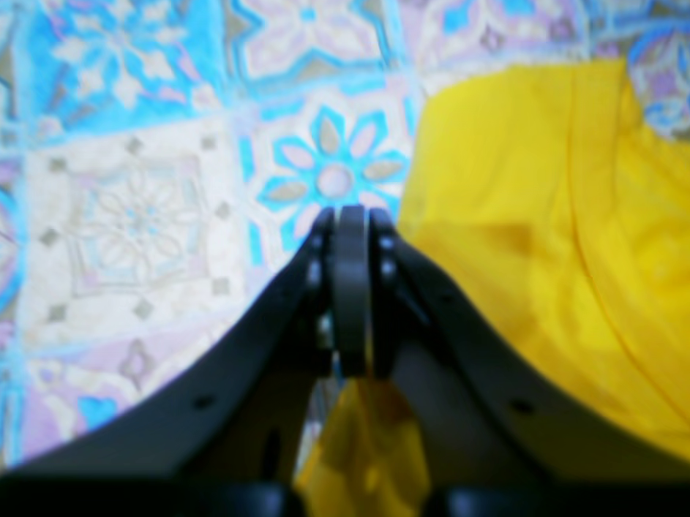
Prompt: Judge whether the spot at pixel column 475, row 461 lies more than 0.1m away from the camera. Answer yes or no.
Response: No.

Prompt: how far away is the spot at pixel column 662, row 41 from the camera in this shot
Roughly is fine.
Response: ~0.19m.

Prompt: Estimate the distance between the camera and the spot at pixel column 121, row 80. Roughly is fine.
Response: ~0.19m.

